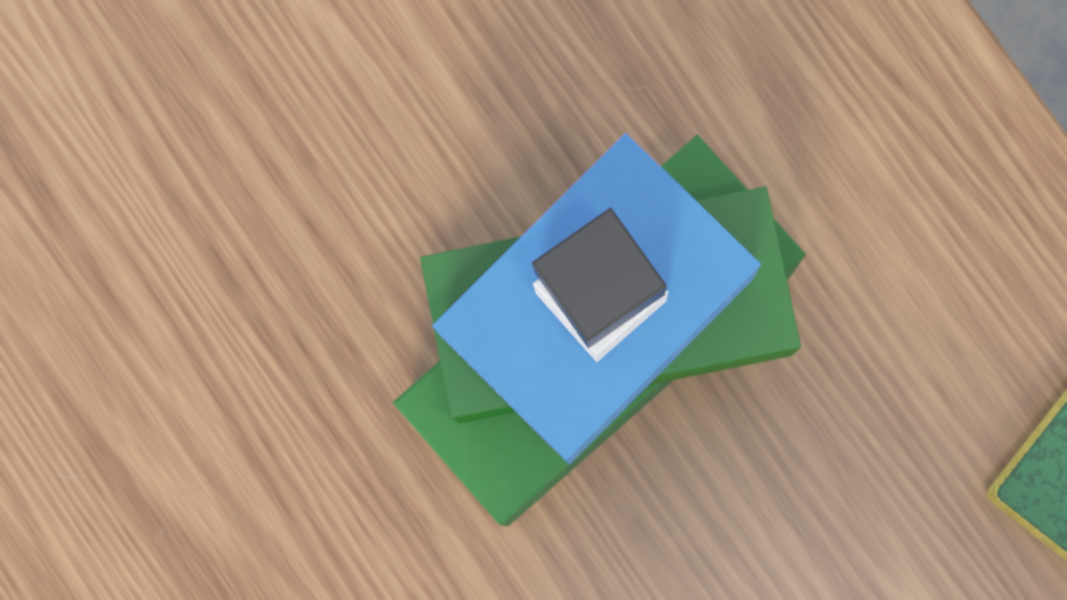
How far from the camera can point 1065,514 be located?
866 millimetres

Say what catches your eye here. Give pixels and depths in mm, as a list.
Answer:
- cube (599, 277): 686 mm

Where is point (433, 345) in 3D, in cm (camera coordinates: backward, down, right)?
(-91.1, 1.8, -4.0)

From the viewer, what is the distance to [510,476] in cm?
82.9

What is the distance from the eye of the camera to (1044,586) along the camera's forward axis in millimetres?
893

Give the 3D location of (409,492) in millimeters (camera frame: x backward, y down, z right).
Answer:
(-905, 76, -49)

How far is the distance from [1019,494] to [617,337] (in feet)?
0.740

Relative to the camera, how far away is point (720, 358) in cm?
79.0

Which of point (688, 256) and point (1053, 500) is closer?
point (688, 256)

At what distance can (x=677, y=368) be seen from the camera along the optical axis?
79.0cm

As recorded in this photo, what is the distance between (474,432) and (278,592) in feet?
0.414

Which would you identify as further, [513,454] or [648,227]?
[513,454]

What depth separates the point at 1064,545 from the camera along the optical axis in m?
0.865

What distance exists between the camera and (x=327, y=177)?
91.9cm

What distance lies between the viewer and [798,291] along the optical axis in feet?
2.979

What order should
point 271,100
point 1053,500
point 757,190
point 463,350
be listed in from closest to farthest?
point 463,350 → point 757,190 → point 1053,500 → point 271,100

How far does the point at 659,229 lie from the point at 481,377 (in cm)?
9.0

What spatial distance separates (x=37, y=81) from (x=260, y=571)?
218 millimetres
